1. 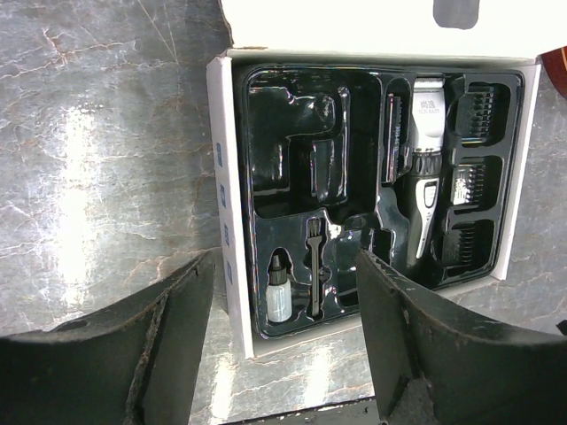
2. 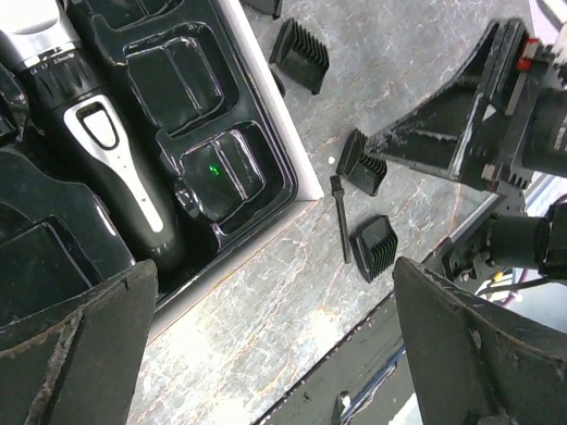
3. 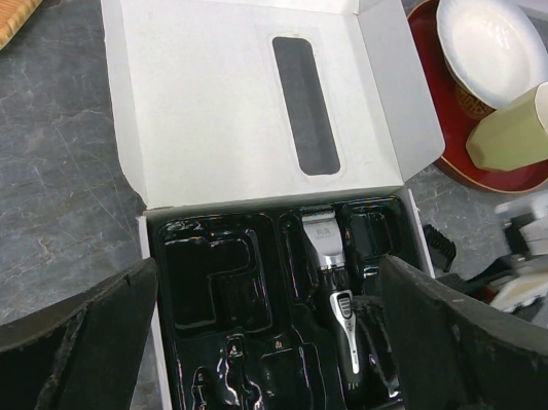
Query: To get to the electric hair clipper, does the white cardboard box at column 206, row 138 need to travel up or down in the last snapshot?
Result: Down
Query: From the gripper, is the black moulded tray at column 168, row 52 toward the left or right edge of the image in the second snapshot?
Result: Left
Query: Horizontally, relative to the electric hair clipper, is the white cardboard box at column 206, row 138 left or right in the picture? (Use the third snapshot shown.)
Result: Left
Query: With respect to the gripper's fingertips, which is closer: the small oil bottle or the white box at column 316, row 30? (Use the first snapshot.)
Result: The small oil bottle
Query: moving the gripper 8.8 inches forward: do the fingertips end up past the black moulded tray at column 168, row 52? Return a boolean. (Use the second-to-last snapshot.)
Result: True
